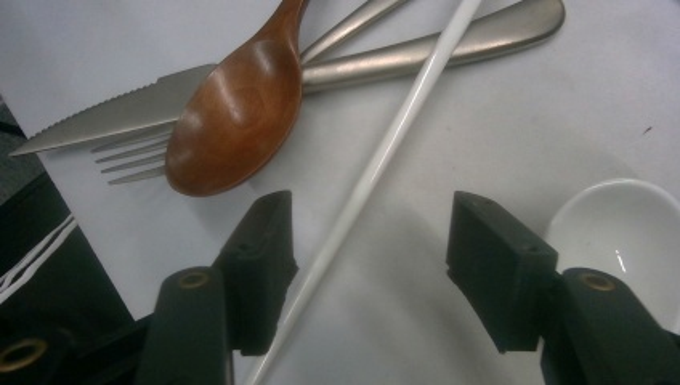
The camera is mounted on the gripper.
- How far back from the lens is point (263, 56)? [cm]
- around 12.8 centimetres
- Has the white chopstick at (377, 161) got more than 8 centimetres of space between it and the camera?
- yes
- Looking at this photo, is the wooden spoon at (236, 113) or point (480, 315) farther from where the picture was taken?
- the wooden spoon at (236, 113)
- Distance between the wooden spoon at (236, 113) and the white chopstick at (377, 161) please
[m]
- around 0.055 metres
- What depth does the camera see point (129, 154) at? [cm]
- around 15.1 centimetres
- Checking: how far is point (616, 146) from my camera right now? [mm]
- around 125 millimetres
